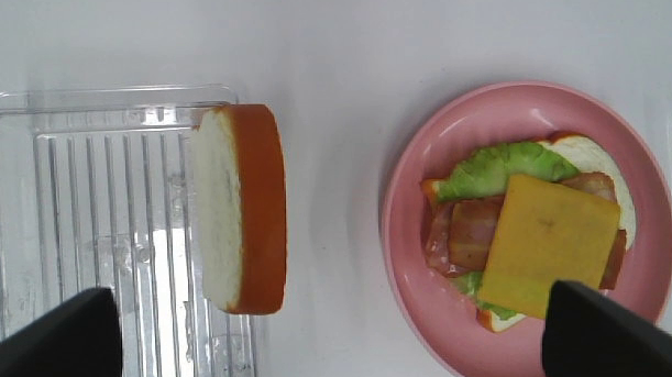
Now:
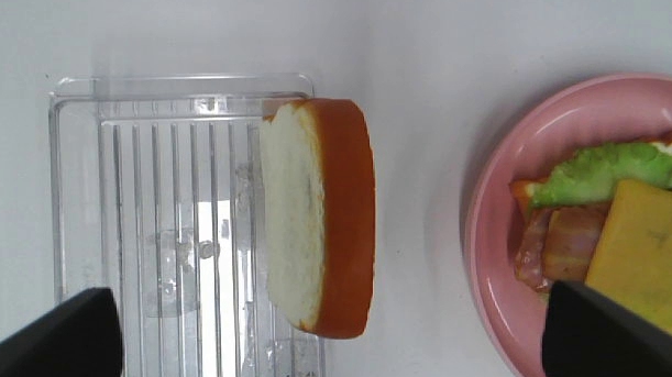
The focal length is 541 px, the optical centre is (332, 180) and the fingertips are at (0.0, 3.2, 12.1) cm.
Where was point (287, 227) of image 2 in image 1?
[213, 221]
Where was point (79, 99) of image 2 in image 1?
[14, 112]
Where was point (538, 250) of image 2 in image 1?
[444, 239]
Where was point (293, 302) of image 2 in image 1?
[220, 288]
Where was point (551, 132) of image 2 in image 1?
[453, 134]
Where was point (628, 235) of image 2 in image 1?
[520, 223]
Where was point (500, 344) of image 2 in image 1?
[417, 327]
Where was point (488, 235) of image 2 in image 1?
[402, 230]
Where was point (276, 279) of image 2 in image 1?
[208, 273]
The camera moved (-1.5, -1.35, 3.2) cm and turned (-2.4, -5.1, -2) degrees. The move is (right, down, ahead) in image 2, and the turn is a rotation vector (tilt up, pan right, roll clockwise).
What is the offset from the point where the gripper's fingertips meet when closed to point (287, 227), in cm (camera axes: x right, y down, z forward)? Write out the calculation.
Same point in image 1: (213, 221)
Lens distortion: small
Without the rotation = (213, 221) rotated by (2.4, 5.1, 2) degrees = (262, 195)
Parallax in y = 195 - 227 = -32 px
Pixels from centre = 195 - 180 = 15 px
Depth = (focal length * move down - pixels from centre * move ahead) / parallax = (541 * (-1.35) - 15 * 3.2) / (-32) = (-730.35 - 48) / (-32) = -778.35 / (-32) = 24.3 cm
Right of the camera = (x - centre x) * depth / focal length = (287 - 332) * 24.3 / 541 = -2.0 cm
Down from the camera = (y - centre y) * depth / focal length = (227 - 180) * 24.3 / 541 = 2.1 cm
Offset = (right, down, depth) - fingertips = (-2.0, 2.1, 24.3) - (0.0, 3.2, 12.1) = (-2.0, -1.1, 12.2) cm
Between the fingers? no
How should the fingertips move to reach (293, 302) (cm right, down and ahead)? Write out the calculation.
Same point in image 1: (220, 288)
Lens distortion: small
Without the rotation = (220, 288) rotated by (2.4, 5.1, 2) degrees = (267, 260)
Parallax in y = 260 - 302 = -42 px
Pixels from centre = 260 - 180 = 80 px
Depth = (focal length * move down - pixels from centre * move ahead) / parallax = (541 * (-1.35) - 80 * 3.2) / (-42) = (-730.35 - 256) / (-42) = -986.35 / (-42) = 23.5 cm
Right of the camera = (x - centre x) * depth / focal length = (293 - 332) * 23.5 / 541 = -1.7 cm
Down from the camera = (y - centre y) * depth / focal length = (302 - 180) * 23.5 / 541 = 5.3 cm
Offset = (right, down, depth) - fingertips = (-1.7, 5.3, 23.5) - (0.0, 3.2, 12.1) = (-1.7, 2.1, 11.4) cm
Between the fingers? no
